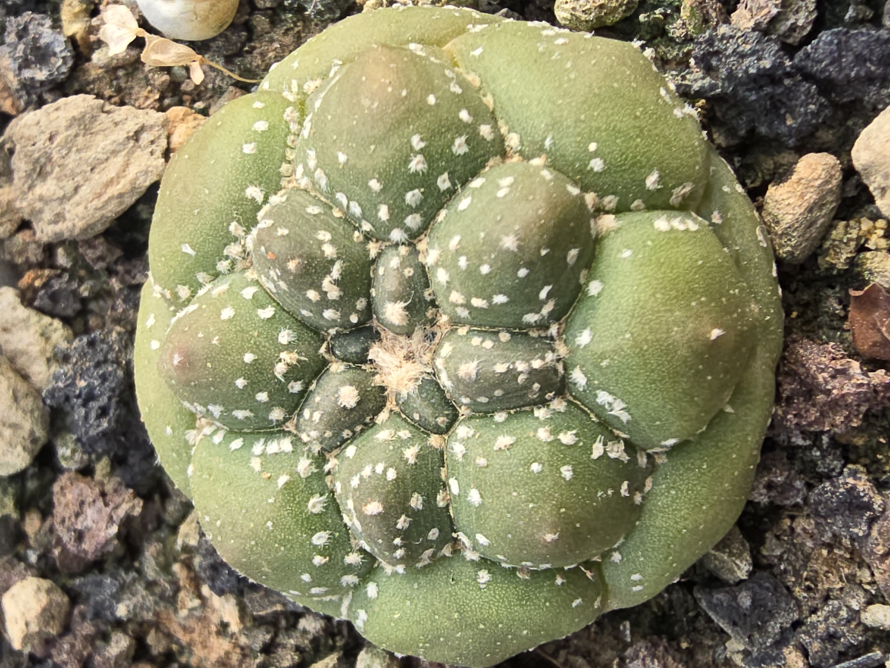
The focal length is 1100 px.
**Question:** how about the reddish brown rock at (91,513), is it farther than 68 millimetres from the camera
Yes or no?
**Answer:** yes

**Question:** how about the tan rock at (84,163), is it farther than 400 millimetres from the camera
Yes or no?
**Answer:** no

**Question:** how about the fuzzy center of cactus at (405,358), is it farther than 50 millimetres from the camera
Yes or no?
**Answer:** yes

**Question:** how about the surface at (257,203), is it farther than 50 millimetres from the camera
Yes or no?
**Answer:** yes

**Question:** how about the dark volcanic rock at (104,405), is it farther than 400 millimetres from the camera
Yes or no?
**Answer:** no

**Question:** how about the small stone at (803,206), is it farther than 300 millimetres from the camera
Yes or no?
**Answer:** no

